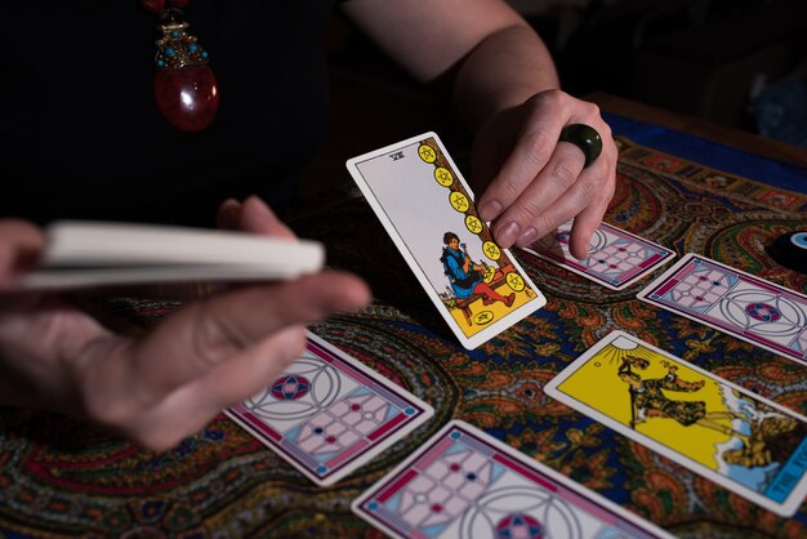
- the red pendant located at x=184, y=79 measured width (inches): 1.3
- the red pendant located at x=184, y=79 longest visible dimension (inches): 2.8
